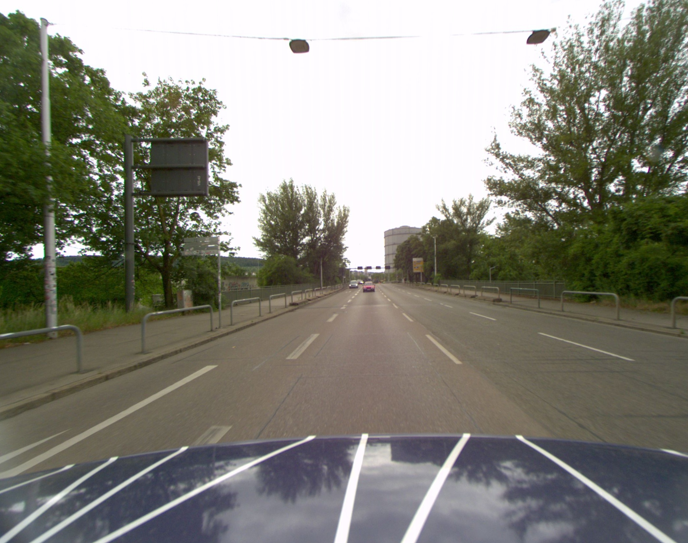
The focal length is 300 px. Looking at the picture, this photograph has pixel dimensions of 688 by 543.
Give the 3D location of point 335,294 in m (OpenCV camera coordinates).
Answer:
(-1.00, 3.00, 38.78)

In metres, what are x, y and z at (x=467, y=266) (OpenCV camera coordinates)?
(22.92, -0.94, 53.71)

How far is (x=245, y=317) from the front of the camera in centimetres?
1494

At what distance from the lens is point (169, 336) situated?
32.8 feet

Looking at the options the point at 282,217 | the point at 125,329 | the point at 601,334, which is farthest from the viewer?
the point at 282,217

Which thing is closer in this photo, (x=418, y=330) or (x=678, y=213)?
(x=418, y=330)

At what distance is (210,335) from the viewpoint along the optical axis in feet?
32.8

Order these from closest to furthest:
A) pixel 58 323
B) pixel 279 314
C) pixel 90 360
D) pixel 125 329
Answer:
pixel 90 360, pixel 58 323, pixel 125 329, pixel 279 314

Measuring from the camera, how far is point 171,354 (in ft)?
24.9

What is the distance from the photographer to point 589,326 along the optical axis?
9.42 metres

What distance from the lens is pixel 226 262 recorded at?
67.2 feet

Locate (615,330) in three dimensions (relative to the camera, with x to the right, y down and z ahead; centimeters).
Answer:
(832, 179, 852)

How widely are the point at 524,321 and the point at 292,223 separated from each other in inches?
2004

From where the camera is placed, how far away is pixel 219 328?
420 inches

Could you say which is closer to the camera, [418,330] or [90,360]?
[90,360]

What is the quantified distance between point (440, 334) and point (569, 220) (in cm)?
1637

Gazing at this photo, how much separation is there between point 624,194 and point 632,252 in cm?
860

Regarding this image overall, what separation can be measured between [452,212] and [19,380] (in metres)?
60.8

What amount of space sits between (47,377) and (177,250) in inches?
578

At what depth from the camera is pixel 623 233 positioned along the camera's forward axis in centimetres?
1195

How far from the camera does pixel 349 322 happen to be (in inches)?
490

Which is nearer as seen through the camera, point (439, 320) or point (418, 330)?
point (418, 330)

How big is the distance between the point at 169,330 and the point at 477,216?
56.3 metres
